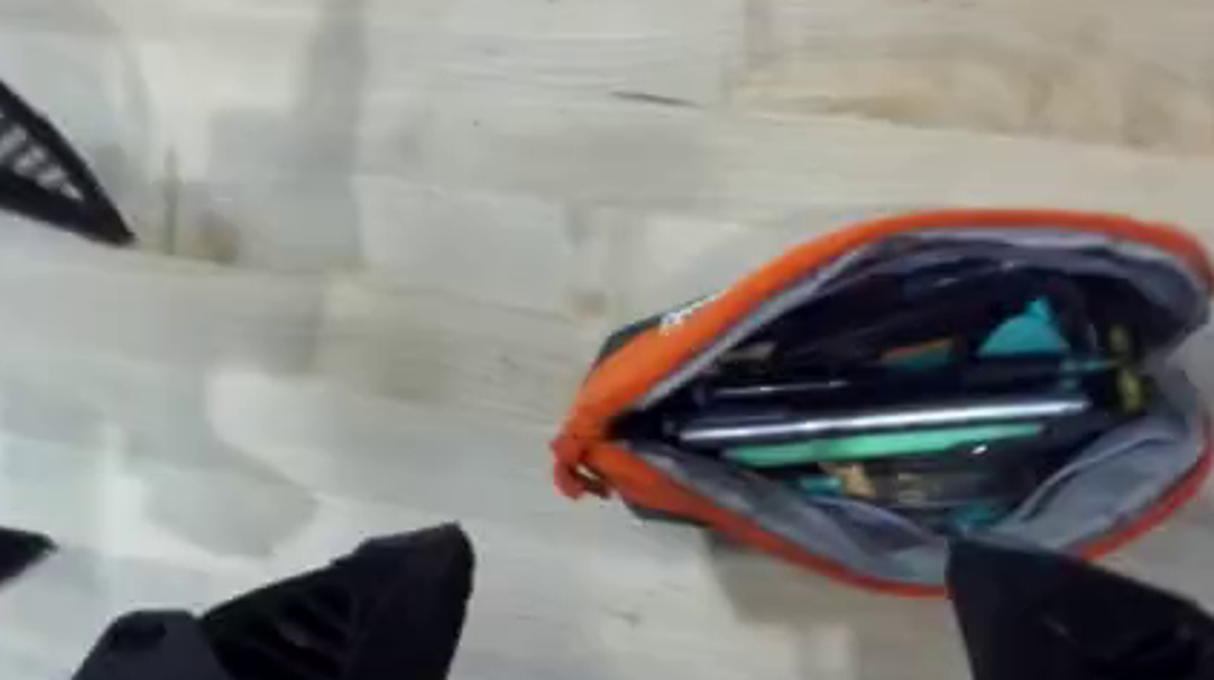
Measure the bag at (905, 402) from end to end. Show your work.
True span ≈ 21.6 cm
Edge pixels: (568, 408), (1199, 397)
Span in the image = sqrt((1199 - 568)^2 + (408 - 397)^2) = 631 px
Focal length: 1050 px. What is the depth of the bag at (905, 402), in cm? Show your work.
Distance = focal length * true span / span in the image = 1050 * 21.6 / 631 = 35.9 cm
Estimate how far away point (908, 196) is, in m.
0.405
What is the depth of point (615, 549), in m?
0.437
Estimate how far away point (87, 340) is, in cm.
47.7
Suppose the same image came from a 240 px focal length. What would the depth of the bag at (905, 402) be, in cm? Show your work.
Distance = focal length * true span / span in the image = 240 * 21.6 / 631 = 8.2 cm
